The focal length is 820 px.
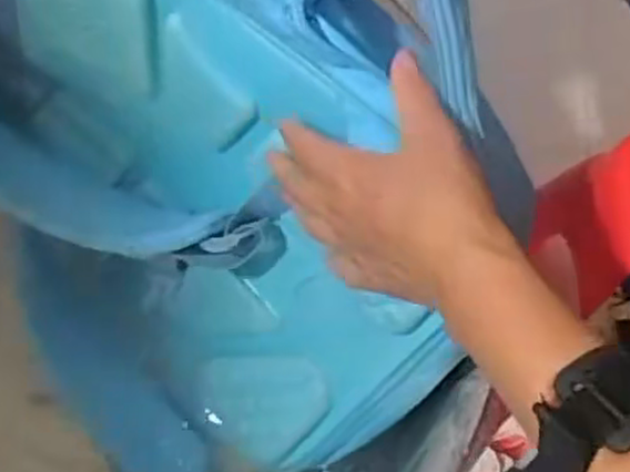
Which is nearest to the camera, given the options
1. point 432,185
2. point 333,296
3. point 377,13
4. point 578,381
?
point 578,381

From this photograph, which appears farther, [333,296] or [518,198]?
[333,296]

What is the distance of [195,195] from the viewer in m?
0.566

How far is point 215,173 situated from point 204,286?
9.6 cm

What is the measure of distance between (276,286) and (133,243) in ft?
0.322

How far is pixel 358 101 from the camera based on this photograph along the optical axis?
0.425 metres

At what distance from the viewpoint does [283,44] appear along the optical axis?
1.409 ft

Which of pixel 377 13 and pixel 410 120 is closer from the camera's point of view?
pixel 410 120

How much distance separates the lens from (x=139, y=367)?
0.600m

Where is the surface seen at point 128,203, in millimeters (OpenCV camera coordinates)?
(-129, -23, 572)

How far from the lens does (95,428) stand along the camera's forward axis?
59.0cm

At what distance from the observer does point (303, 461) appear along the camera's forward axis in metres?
0.577

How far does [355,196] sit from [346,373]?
0.197 metres

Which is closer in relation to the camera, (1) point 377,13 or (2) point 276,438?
(1) point 377,13

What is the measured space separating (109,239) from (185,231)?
2.09 inches

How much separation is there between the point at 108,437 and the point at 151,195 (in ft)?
0.564

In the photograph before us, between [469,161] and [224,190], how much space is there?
0.713 ft

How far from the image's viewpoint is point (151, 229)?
54.1 centimetres

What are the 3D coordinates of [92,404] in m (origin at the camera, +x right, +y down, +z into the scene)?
(-0.157, 0.119, 0.594)

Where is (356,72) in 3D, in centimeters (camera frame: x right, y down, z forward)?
(2.1, -8.5, 42.0)

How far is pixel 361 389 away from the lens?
0.539 metres

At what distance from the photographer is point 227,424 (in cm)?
59.0

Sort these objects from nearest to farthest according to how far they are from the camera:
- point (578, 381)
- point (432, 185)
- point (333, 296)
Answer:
point (578, 381) → point (432, 185) → point (333, 296)
